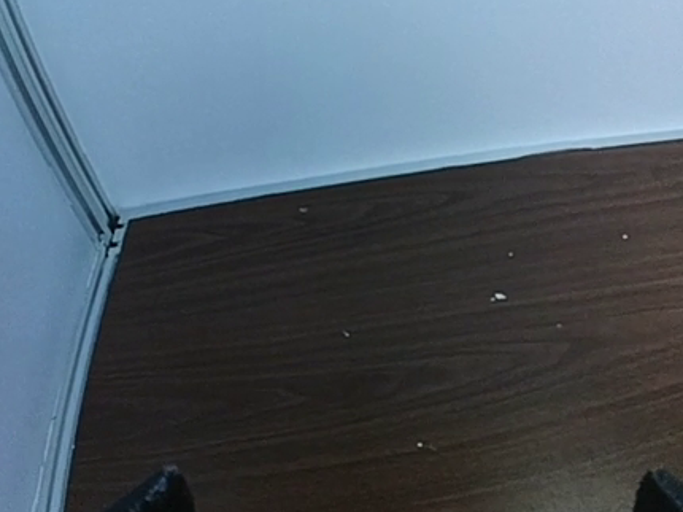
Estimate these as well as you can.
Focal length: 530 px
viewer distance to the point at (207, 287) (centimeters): 48
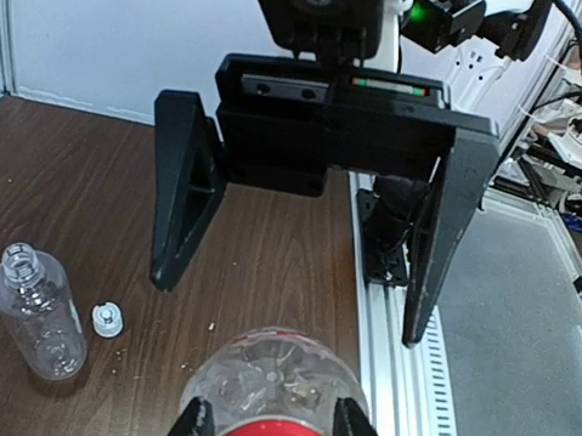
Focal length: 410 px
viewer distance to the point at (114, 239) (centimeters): 50
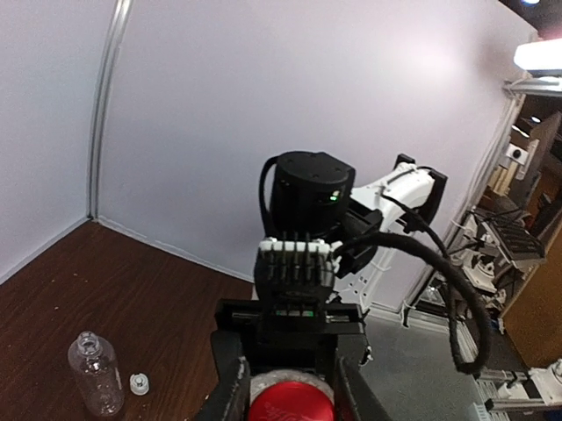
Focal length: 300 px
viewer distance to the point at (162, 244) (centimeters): 82
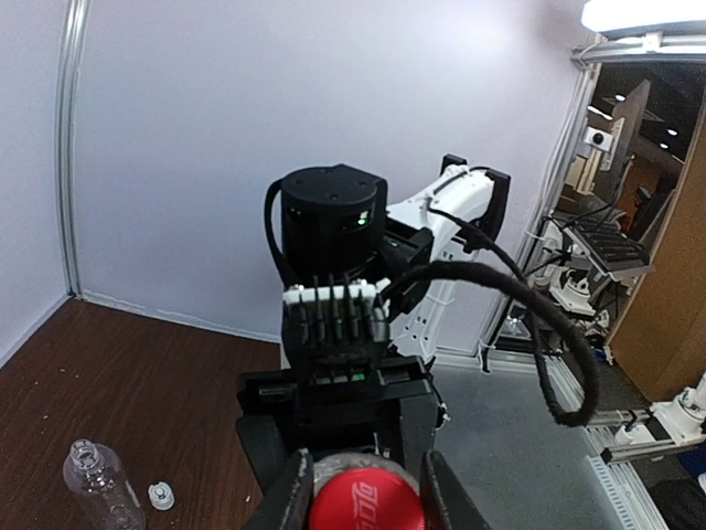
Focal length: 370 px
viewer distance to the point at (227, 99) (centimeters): 60
